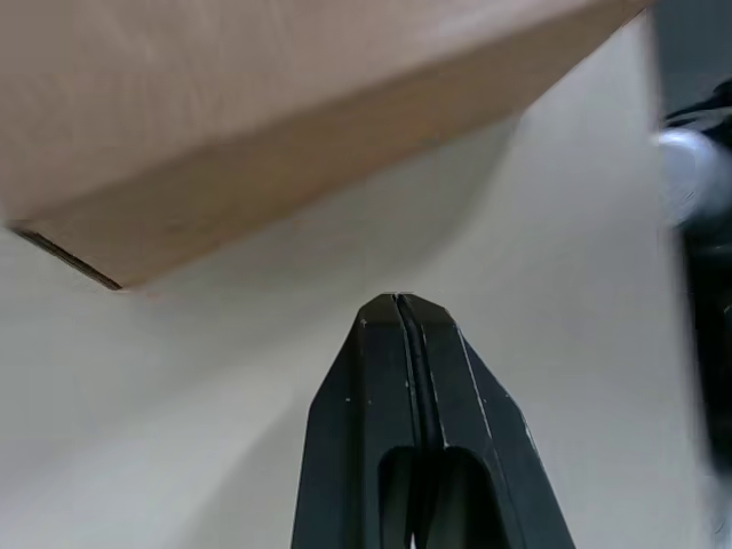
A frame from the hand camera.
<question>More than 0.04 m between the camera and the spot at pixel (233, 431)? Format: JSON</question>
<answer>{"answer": true}</answer>
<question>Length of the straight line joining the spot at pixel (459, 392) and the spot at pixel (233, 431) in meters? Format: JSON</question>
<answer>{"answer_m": 0.057}</answer>
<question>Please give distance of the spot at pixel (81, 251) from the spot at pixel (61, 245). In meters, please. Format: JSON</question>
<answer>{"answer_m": 0.006}</answer>
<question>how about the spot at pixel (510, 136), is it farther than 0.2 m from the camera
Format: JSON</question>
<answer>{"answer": false}</answer>
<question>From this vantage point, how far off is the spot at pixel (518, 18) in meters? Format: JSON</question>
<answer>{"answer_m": 0.071}</answer>
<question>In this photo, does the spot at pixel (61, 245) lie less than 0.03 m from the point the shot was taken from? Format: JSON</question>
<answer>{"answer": false}</answer>
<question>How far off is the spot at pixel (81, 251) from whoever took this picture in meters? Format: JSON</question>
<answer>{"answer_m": 0.071}</answer>
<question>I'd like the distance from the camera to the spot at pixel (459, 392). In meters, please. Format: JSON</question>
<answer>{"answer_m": 0.064}</answer>
